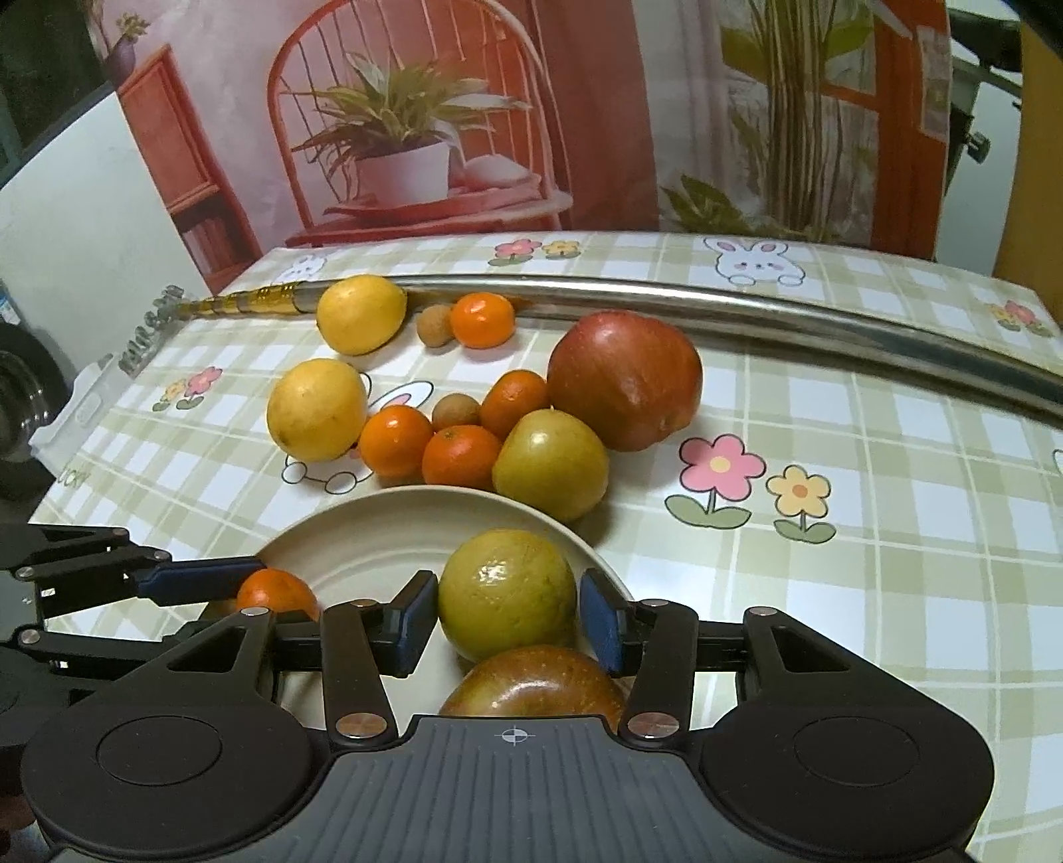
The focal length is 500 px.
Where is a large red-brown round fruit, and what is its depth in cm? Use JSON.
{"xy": [625, 372], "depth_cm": 19.9}
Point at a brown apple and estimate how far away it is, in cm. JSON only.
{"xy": [522, 681], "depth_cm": 11.7}
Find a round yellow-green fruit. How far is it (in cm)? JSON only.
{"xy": [359, 310], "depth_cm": 30.6}
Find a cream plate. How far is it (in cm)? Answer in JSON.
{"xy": [359, 549], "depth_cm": 21.9}
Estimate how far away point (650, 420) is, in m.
0.204
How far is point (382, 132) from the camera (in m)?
0.542
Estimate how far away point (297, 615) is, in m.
0.181
